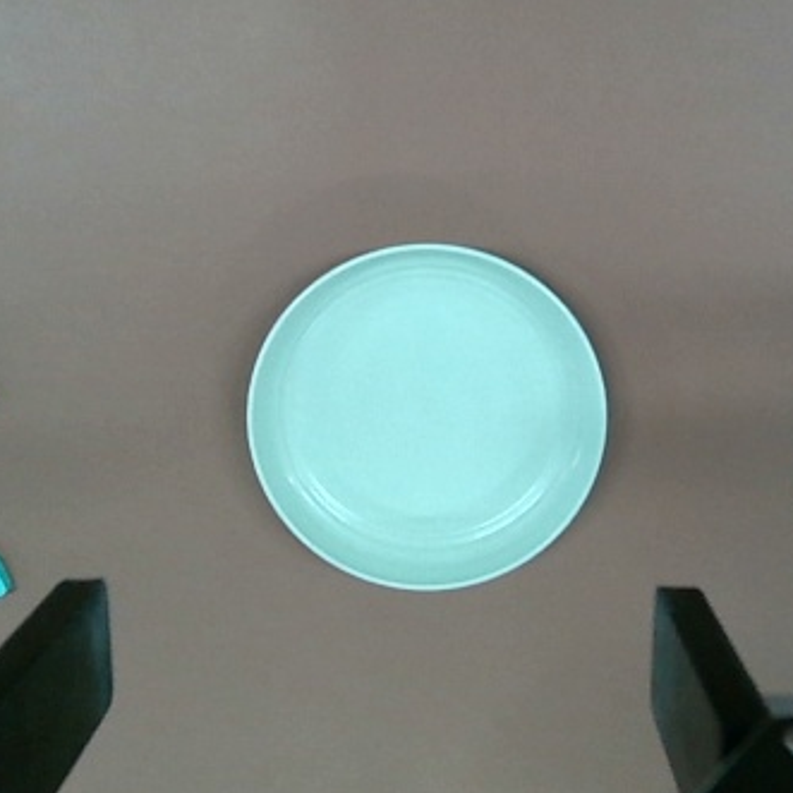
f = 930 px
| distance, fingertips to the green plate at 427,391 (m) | 0.367 |
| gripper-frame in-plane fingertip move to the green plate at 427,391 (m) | right 0.001, down 0.052 |
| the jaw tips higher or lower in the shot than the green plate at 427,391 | lower |
